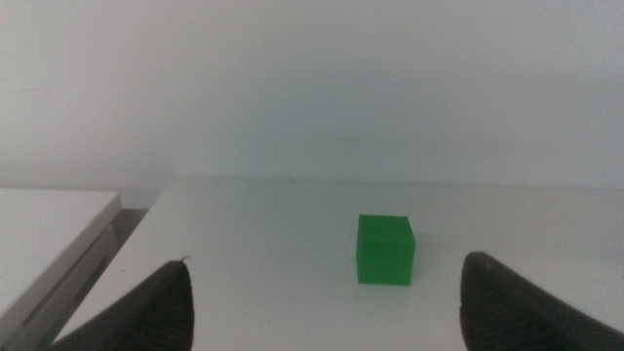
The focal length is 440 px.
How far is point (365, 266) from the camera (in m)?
0.430
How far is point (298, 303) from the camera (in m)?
0.408
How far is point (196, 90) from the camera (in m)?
0.601
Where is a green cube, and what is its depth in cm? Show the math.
Location: (386, 242)
Edges: (383, 284), (387, 216)
Apparent size = √((387 - 383)² + (284 - 216)²) = 68 px
True size ≈ 6.9 cm
Distance from the camera = focal length · true size / apparent size = 440 · 6.9 / 68 = 44.6 cm
